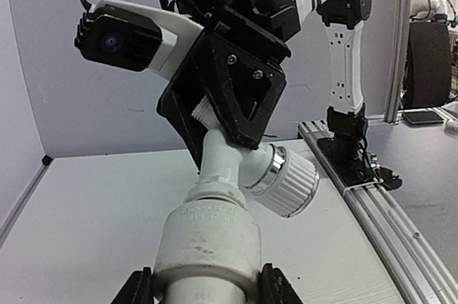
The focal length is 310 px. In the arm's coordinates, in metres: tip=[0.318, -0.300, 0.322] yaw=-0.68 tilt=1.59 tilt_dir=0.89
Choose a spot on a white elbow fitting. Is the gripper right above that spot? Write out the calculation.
White elbow fitting: at (203, 229)
Where the gripper would land: (209, 281)
Error right in the image ~ 0.000 m
Error up in the image ~ 0.008 m
Image right, in the arm's axes = (cos(yaw), sin(yaw)) = (cos(-0.68), sin(-0.68)) = (0.778, -0.629)
Image up, in the arm's axes = (-sin(yaw), cos(yaw)) = (0.629, 0.778)
Move = error right * image right + error up * image up = 0.000 * (0.778, -0.629) + 0.008 * (0.629, 0.778) = (0.005, 0.006) m
New position = tip + move = (0.318, -0.300) + (0.005, 0.006) = (0.323, -0.294) m
Distance to move = sqrt(0.005**2 + 0.006**2) = 0.008 m
Lined up (within 0.02 m)? 0.008 < 0.02, so yes
